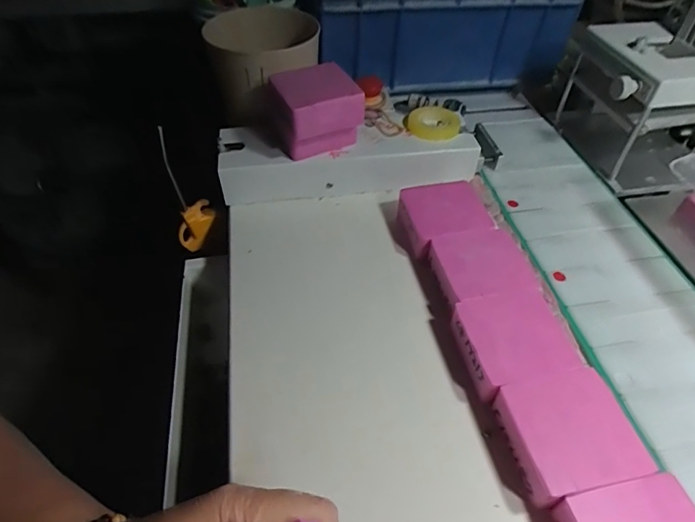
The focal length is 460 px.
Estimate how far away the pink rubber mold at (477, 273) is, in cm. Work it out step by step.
Endpoints: (434, 272), (523, 251)
Actual size ≈ 7.6 cm
Size in pixels = √((523 - 434)² + (272 - 251)²) = 91 px
Distance from the camera = focal length × actual size / size in pixels = 460 × 7.6 / 91 = 38.4 cm
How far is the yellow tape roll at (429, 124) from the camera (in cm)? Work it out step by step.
Endpoints: (404, 123), (461, 124)
Actual size ≈ 5.9 cm
Size in pixels = √((461 - 404)² + (124 - 123)²) = 57 px
Distance from the camera = focal length × actual size / size in pixels = 460 × 5.9 / 57 = 47.6 cm
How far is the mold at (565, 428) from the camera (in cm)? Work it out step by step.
Endpoints: (545, 375), (593, 489)
Actual size ≈ 7.7 cm
Size in pixels = √((593 - 545)² + (489 - 375)²) = 124 px
Distance from the camera = focal length × actual size / size in pixels = 460 × 7.7 / 124 = 28.6 cm
